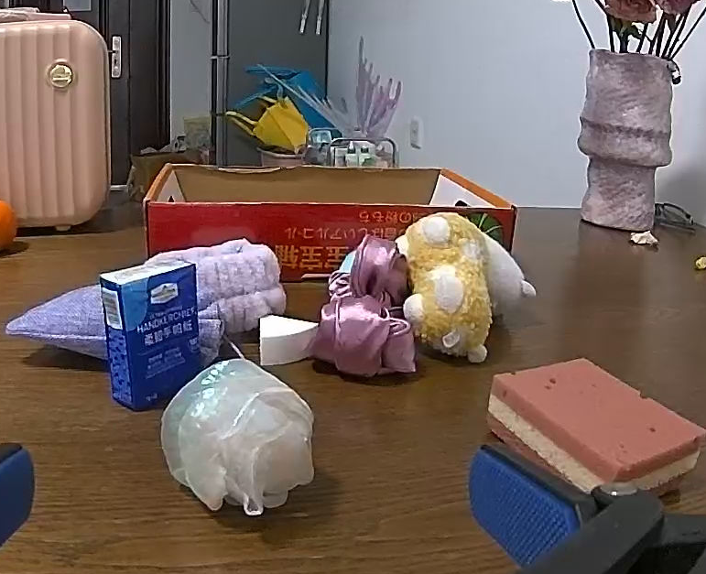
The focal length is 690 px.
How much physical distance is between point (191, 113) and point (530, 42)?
12.368 ft

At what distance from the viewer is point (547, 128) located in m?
1.460

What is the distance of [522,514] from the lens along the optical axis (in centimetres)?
12.0

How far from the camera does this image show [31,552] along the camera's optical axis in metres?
0.239

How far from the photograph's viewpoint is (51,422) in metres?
0.338

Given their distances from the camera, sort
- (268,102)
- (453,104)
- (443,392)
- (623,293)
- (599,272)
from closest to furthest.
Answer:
(443,392)
(623,293)
(599,272)
(453,104)
(268,102)

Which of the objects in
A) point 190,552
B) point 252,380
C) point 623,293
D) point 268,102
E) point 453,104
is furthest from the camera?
point 268,102

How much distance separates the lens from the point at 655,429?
0.308 metres

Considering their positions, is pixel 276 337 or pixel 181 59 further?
pixel 181 59

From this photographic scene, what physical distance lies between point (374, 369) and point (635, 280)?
0.383 meters

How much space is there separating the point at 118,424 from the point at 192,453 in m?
0.094

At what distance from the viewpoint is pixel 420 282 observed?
45.6 cm

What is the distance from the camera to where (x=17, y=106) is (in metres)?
0.645

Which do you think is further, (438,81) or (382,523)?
(438,81)

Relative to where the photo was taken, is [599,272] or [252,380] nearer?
[252,380]

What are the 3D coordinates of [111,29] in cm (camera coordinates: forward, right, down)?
(445.2, -169.0, -186.0)

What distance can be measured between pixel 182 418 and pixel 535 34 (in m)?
1.436

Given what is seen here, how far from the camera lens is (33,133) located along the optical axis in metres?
0.659

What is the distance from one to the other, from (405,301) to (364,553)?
232mm

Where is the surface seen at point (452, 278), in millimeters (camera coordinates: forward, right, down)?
(439, 64, -5)

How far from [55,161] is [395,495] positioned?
0.552m

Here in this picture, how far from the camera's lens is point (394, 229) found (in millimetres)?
588

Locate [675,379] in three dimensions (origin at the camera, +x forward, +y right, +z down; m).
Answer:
(0.443, 0.229, 0.064)
